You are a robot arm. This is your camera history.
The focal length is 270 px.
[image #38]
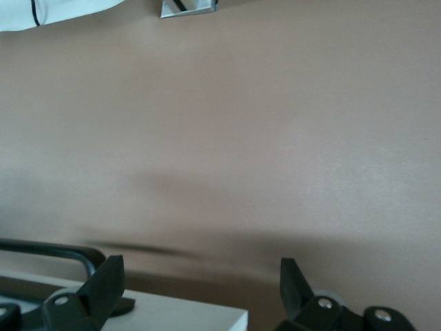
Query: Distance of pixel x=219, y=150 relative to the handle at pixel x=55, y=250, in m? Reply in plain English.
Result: The estimated distance from pixel x=219, y=150 to the handle at pixel x=55, y=250 is 0.200 meters.
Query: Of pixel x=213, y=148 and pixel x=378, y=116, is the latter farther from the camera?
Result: No.
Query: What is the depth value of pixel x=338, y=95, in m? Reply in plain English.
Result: Pixel x=338, y=95 sits 0.278 meters from the camera.
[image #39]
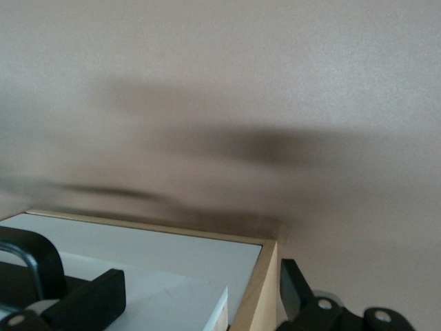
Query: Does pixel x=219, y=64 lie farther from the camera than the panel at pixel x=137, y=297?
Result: Yes.
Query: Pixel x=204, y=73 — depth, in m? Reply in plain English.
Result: The estimated depth of pixel x=204, y=73 from the camera is 0.244 meters.
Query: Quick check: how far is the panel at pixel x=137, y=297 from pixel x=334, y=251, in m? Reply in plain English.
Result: Between the panel at pixel x=137, y=297 and pixel x=334, y=251, the distance is 0.171 meters.
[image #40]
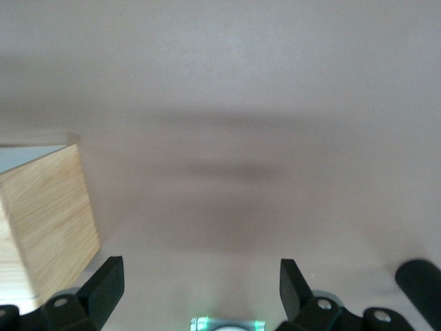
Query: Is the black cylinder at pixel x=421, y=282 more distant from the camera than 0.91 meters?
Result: No.
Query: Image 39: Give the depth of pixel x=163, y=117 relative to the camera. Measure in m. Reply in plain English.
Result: Measured from the camera, pixel x=163, y=117 is 0.266 meters away.
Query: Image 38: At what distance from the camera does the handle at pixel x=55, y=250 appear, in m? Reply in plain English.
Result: The photo places the handle at pixel x=55, y=250 at a depth of 0.264 meters.
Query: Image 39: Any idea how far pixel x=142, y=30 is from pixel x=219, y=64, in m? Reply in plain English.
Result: The distance from pixel x=142, y=30 to pixel x=219, y=64 is 0.086 meters.
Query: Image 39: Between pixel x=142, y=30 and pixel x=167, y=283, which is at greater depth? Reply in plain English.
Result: From the camera's viewpoint, the farther of pixel x=142, y=30 and pixel x=167, y=283 is pixel x=142, y=30.
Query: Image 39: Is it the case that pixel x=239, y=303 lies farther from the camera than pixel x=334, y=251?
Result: No.
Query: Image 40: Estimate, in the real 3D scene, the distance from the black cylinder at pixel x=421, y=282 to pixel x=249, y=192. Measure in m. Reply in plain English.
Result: The Euclidean distance from the black cylinder at pixel x=421, y=282 to pixel x=249, y=192 measures 0.415 meters.
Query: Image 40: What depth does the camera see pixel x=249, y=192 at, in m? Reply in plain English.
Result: The range from the camera to pixel x=249, y=192 is 0.575 meters.
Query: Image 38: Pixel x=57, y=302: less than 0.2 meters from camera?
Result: Yes.
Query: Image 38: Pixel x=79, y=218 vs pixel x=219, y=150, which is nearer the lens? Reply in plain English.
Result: Of pixel x=79, y=218 and pixel x=219, y=150, the camera is closer to pixel x=219, y=150.
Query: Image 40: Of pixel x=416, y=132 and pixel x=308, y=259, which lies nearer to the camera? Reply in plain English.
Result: Between pixel x=416, y=132 and pixel x=308, y=259, the one more in the foreground is pixel x=416, y=132.
